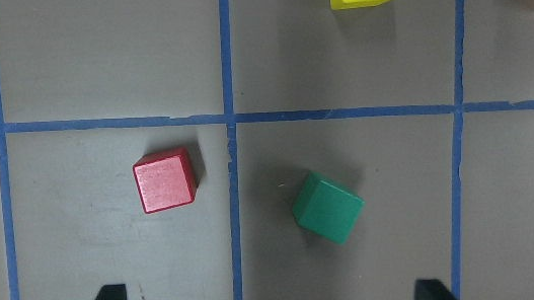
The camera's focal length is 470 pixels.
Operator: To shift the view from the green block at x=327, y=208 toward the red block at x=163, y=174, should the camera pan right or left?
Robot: left
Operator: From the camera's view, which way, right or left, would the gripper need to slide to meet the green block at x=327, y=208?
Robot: right
